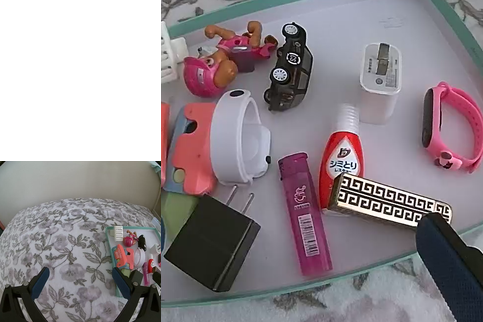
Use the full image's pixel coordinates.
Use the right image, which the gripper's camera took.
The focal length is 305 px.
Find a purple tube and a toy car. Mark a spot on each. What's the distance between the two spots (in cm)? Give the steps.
Purple tube: pixel (305, 213), depth ≈ 18.3 cm
Toy car: pixel (290, 68), depth ≈ 21.1 cm
Offset across the image ≈ 9.5 cm
Depth offset = 21.1 − 18.3 = 2.8 cm
Straight-line distance = √(offset across the image² + depth offset²) = √(9.5² + 2.8²) = 9.9 cm
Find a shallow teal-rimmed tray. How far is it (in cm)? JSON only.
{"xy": [478, 55], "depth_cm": 20.6}
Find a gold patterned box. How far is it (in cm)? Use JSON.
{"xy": [386, 204], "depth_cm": 16.1}
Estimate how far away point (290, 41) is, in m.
0.221
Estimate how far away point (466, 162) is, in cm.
17.9
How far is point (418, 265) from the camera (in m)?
0.168
